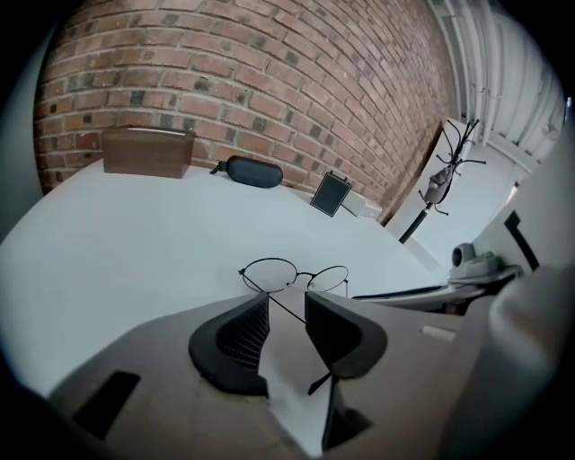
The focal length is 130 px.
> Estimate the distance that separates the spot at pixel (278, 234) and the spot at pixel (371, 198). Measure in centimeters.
Around 89.1 centimeters.
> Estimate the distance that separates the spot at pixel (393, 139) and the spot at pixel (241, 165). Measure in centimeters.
Around 84.9 centimeters.
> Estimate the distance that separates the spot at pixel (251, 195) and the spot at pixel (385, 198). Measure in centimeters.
Around 110.2 centimeters.
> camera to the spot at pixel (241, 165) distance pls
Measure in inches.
Around 12.6 inches.
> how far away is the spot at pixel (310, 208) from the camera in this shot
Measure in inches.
Around 16.3 inches.
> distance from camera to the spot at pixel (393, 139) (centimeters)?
Around 58.7 centimeters.
